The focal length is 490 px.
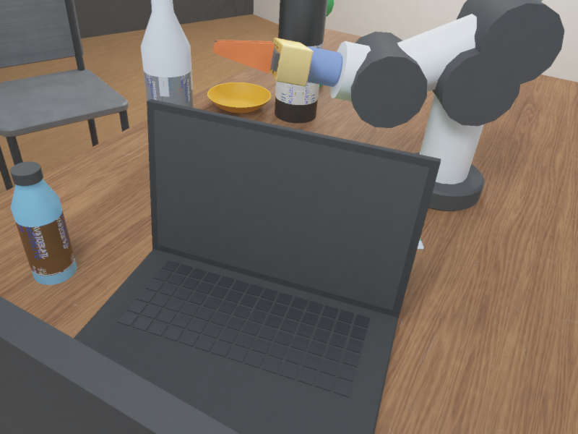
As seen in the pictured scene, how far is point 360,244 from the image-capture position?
55.0 centimetres

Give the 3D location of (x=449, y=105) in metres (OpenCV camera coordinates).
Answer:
(0.224, -0.154, 0.688)

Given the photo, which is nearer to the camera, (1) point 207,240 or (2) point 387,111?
(1) point 207,240

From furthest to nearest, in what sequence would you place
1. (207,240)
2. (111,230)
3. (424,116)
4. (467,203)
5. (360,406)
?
(424,116) > (467,203) > (111,230) > (207,240) > (360,406)

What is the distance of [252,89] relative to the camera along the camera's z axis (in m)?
1.089

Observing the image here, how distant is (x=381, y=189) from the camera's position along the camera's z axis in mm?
514

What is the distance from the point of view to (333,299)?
595mm

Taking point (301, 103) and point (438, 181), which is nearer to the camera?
point (438, 181)

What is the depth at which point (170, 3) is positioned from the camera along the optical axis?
28.90 inches

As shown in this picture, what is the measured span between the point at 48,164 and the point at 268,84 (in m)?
1.534

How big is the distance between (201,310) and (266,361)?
0.102 m

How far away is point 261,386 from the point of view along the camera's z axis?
1.615ft

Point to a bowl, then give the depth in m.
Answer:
(239, 97), 1.085 m

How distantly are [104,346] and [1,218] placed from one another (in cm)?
31.1

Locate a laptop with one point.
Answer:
(268, 272)

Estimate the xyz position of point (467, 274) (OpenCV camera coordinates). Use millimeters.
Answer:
(241, 77, 666)

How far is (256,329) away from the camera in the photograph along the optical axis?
55.0cm

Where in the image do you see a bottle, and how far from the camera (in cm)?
(41,226), 55.3 cm

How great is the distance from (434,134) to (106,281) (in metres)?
0.513

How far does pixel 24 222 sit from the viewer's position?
0.547m
